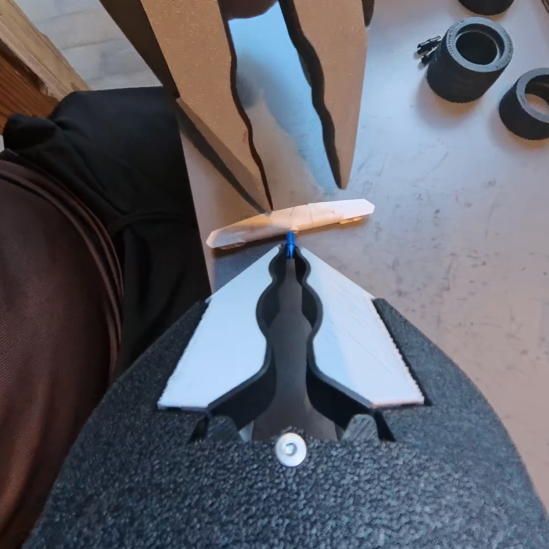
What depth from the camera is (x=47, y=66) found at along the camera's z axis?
26.30 inches

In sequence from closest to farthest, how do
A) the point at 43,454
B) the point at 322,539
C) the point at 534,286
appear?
the point at 322,539
the point at 534,286
the point at 43,454

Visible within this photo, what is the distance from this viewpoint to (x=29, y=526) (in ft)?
0.626

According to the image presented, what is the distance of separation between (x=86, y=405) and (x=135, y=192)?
0.629 feet

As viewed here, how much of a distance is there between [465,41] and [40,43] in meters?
0.909

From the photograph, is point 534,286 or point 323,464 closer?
point 323,464

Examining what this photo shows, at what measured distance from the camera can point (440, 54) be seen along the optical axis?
165mm

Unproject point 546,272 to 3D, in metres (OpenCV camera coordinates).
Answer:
(0.162, -0.001, 0.149)

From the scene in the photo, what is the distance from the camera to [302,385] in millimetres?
146

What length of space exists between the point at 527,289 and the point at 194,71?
20.2 cm

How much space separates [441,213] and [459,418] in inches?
5.49

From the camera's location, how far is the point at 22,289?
184 millimetres

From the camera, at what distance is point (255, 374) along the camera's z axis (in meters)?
0.070

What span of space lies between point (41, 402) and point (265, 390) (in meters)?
0.182

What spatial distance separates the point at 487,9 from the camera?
186 millimetres

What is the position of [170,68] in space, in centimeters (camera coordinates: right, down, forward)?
(-3.8, -7.6, 10.4)

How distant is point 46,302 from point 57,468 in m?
0.110

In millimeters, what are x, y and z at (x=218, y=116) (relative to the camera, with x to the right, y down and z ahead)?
(-22, -64, 113)

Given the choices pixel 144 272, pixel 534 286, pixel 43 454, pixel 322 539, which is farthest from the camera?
pixel 144 272

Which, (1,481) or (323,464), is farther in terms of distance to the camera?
(1,481)

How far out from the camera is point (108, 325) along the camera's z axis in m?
0.223

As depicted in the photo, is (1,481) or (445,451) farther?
(1,481)

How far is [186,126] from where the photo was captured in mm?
182
